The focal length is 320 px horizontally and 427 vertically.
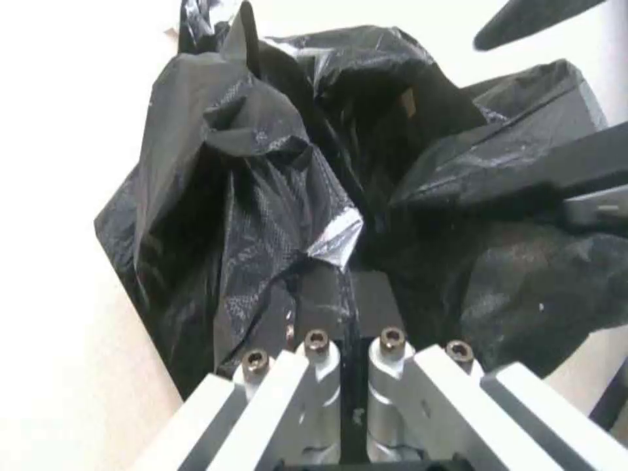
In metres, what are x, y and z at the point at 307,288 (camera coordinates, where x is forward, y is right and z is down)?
(0.088, -0.002, 0.010)

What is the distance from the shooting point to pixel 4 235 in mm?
227

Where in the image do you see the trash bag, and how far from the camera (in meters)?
(262,209), 0.093 meters

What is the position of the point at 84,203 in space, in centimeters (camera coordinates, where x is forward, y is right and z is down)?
(24.5, -17.9, -2.1)

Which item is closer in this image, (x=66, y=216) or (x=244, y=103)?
(x=244, y=103)

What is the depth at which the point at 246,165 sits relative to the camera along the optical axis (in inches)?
3.69

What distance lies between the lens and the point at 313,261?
92 mm

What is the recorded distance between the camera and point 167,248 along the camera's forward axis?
0.111 metres

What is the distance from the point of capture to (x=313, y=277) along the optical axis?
90 mm

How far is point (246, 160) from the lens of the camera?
9.3cm

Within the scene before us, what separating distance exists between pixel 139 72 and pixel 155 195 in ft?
0.724

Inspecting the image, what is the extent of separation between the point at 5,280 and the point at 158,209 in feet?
0.722

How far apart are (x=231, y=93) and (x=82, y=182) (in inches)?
8.37

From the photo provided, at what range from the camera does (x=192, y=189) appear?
101mm

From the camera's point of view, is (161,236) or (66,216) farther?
(66,216)

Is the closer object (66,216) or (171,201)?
(171,201)

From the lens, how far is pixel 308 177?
0.325 feet
